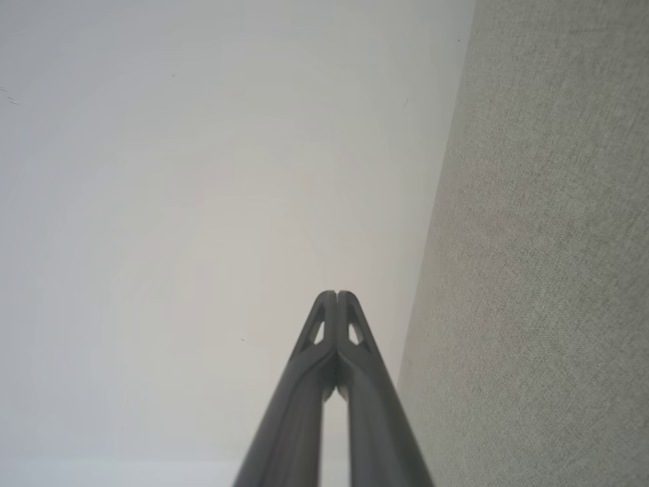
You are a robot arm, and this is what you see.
Query: Identify whichever of the point at (126, 138) and the point at (608, 310) lies farther from the camera. Return JSON.
Result: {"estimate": "point at (126, 138)"}
Query: What's farther from the viewpoint: the point at (535, 380) or the point at (631, 157)? Return JSON.
Result: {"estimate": "point at (535, 380)"}
Query: What is the distance between the camera and the point at (470, 274) (cm)? Return JSON.
Result: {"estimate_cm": 27.6}
Query: Can you tell me which is farther away, the point at (494, 399) or the point at (589, 233)? Return JSON.
Result: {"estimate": "point at (494, 399)"}
Query: dist the point at (494, 399) to the point at (535, 380) (cm)? Return JSON.
Result: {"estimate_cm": 5.7}
